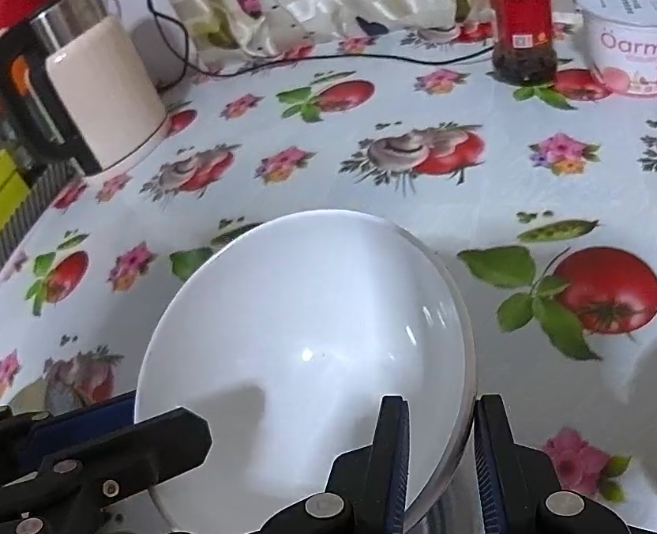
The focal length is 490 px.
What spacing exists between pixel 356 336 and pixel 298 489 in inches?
2.36

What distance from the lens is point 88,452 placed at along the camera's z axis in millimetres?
118

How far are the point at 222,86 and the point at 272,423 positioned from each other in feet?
1.87

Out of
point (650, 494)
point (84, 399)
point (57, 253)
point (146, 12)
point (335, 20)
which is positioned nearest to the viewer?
point (650, 494)

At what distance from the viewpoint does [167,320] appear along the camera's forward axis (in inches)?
6.50

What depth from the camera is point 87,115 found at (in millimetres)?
505

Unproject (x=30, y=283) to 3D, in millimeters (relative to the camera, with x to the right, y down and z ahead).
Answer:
(-349, 14, 486)

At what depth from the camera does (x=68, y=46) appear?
452mm

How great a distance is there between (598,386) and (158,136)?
1.816ft

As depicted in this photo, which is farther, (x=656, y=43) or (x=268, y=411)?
(x=656, y=43)

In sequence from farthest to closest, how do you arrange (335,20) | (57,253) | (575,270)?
(335,20) > (57,253) > (575,270)

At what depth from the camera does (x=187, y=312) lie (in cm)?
16.8

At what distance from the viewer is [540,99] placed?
39.8cm

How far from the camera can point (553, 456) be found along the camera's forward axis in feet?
0.67

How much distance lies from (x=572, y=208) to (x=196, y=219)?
31.7 cm

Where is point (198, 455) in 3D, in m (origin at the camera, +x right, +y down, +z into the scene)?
(-0.043, 0.057, 0.140)

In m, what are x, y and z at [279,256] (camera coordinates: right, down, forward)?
(-0.017, -0.004, 0.169)

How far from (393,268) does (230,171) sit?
34.9 centimetres

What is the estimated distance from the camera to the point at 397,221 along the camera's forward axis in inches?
13.57

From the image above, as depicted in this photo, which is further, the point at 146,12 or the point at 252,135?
the point at 146,12

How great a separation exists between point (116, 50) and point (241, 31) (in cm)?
19.6

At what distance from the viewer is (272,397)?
0.579 ft

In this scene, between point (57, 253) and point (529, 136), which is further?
point (57, 253)
